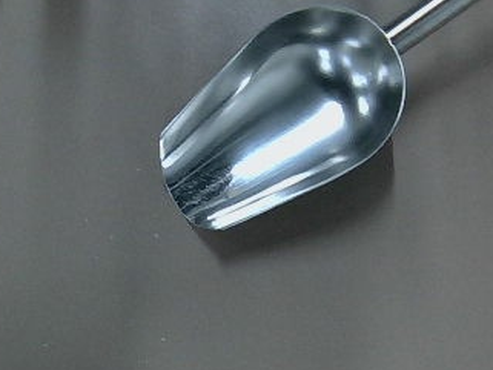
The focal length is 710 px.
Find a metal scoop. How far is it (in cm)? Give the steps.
Location: (306, 102)
Endpoints: (318, 7), (391, 133)
Apparent size = √((391 − 318)² + (133 − 7)²) = 146 px
Actual size ≈ 8.3 cm
Distance = focal length × actual size / apparent size = 710 × 8.3 / 146 = 40.4 cm
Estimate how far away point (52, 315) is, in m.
0.42
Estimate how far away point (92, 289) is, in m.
0.42
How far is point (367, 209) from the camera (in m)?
0.42
